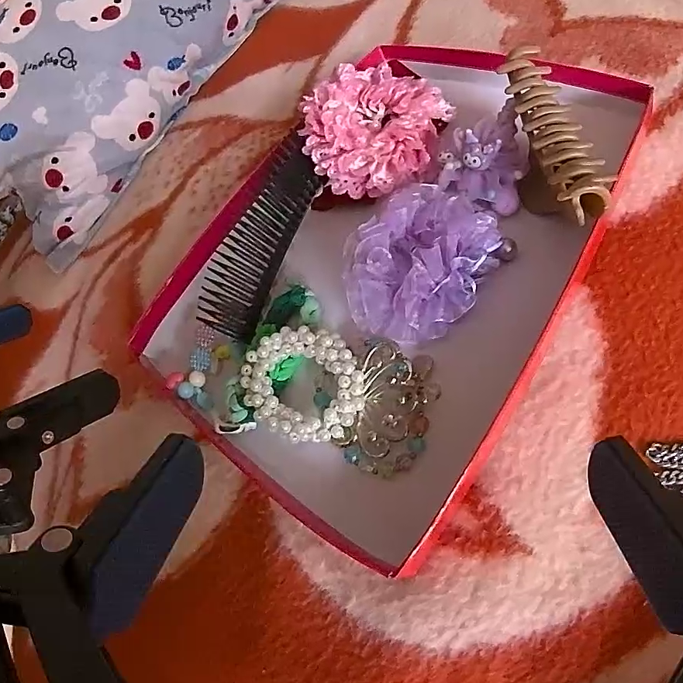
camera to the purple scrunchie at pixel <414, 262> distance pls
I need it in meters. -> Approximately 0.215 m.
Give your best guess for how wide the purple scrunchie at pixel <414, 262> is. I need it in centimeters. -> 6.5 cm wide.
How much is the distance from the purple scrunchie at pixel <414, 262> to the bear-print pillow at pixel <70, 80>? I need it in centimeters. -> My estimate is 37.8 cm.
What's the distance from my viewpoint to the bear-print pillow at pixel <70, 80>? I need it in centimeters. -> About 33.2 cm.
